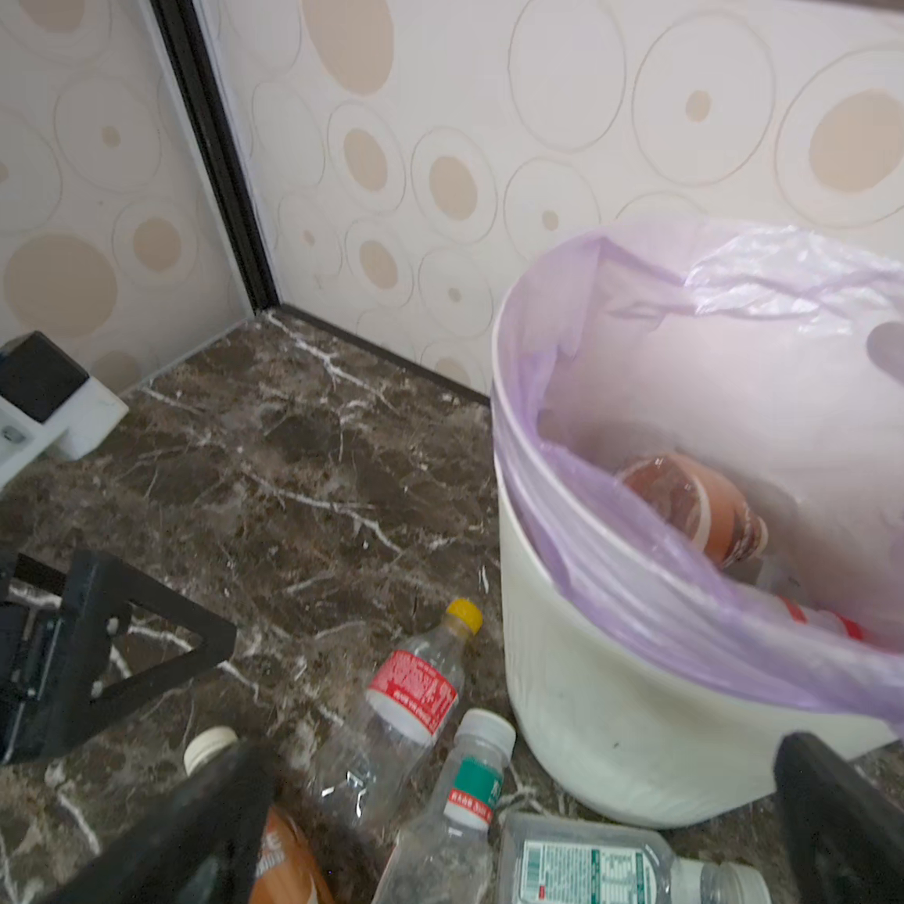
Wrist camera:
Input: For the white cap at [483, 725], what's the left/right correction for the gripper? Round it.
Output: Left 2 cm.
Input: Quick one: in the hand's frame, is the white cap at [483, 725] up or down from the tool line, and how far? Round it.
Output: Down 22 cm.
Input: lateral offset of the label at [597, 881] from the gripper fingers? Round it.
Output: Right 5 cm.
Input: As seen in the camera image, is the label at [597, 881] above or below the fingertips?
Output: Below.
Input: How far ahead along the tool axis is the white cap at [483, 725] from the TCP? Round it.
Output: 18 cm.
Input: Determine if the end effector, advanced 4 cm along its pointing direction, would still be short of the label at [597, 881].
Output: Yes.
